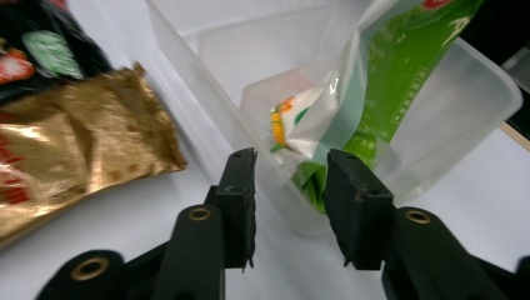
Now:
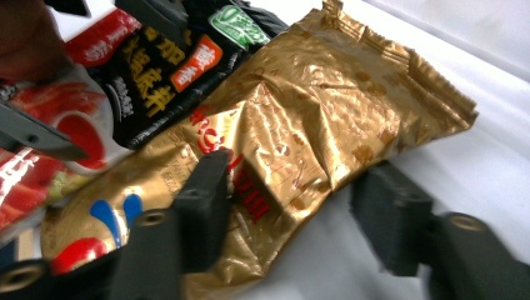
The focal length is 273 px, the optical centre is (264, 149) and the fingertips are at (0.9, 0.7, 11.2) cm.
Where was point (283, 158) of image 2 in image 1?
[56, 168]
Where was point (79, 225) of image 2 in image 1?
out of view
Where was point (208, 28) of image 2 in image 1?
[21, 44]
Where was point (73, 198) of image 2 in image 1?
out of view
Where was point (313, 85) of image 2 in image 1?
[98, 126]
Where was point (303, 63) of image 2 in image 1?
[97, 108]
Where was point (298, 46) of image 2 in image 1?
[98, 95]
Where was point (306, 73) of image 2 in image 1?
[97, 116]
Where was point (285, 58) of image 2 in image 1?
[86, 101]
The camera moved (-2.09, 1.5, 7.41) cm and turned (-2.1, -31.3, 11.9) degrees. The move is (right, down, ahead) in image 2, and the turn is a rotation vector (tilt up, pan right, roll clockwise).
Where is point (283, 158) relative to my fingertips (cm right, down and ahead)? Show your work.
Match in image 1: (56, 168)
Lens distortion: small
Without the rotation = (56, 168) rotated by (2.1, 31.3, -11.9) degrees = (240, 175)
Shift in x = 240 − 283 = -43 px
Pixels from centre = 240 − 264 = -24 px
Depth = (focal length × move right − pixels from centre × move ahead) ÷ shift = (273 × (-2.09) − (-24) × 7.41) ÷ (-43) = (-570.57 − (-177.84)) ÷ (-43) = -392.73 ÷ (-43) = 9.1 cm
Right of the camera = (x − centre x) × depth ÷ focal length = (283 − 264) × 9.1 ÷ 273 = 0.6 cm
Down from the camera = (y − centre y) × depth ÷ focal length = (158 − 149) × 9.1 ÷ 273 = 0.3 cm
Offset = (right, down, depth) − fingertips = (0.6, 0.3, 9.1) − (0.9, 0.7, 11.2) = (-0.3, -0.4, -2.1) cm
If I closed now, would that point be between the fingertips? yes
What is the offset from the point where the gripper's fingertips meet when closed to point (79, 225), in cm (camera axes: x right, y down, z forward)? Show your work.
Match in image 1: out of view, so can't triangulate
Depth by eye ≈ 11.6 cm
Right of the camera ≈ -8.0 cm
Down from the camera ≈ 3.3 cm
Offset = (right, down, depth) − fingertips = (-8.0, 3.3, 11.6) − (0.9, 0.7, 11.2) = (-8.9, 2.6, 0.4) cm
If I closed now, would that point be between the fingertips? no
